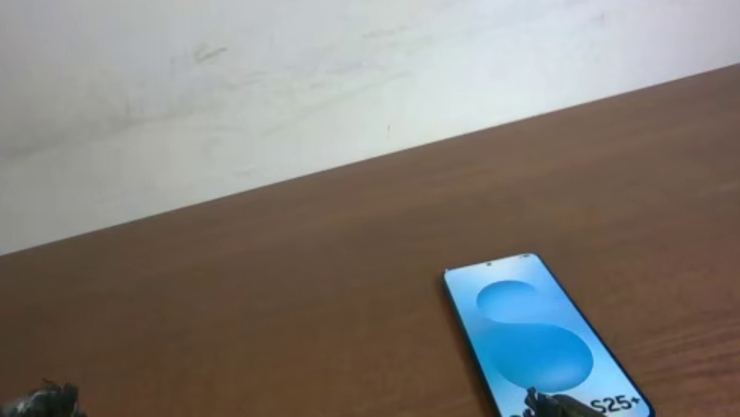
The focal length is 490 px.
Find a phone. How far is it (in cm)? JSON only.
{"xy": [541, 349], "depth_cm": 30.2}
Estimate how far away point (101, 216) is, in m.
0.639
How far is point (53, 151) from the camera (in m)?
0.590
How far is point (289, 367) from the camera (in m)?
0.352
